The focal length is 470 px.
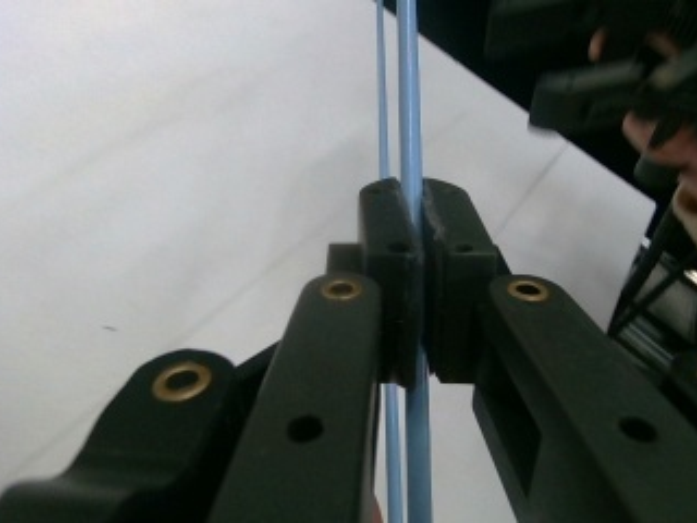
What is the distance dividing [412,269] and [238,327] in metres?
0.185

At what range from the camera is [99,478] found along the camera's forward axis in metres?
0.050

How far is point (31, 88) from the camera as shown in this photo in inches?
11.95

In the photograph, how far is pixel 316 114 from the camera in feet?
1.221

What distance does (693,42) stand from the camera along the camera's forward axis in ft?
0.650

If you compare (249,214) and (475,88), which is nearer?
(249,214)

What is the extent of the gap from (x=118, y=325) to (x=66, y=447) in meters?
0.058

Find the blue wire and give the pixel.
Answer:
(408,99)

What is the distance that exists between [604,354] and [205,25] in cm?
42.0

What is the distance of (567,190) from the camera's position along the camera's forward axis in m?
0.416

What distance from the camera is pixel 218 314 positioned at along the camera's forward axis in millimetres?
256

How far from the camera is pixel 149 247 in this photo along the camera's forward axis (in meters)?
0.267

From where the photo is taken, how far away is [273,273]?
28.0cm

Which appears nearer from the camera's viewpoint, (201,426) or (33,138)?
(201,426)

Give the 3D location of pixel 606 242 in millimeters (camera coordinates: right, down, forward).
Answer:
(221, -16, 390)

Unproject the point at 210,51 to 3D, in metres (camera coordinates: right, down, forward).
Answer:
(-0.109, -0.166, 0.377)

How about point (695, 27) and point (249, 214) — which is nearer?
point (695, 27)

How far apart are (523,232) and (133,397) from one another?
351 millimetres
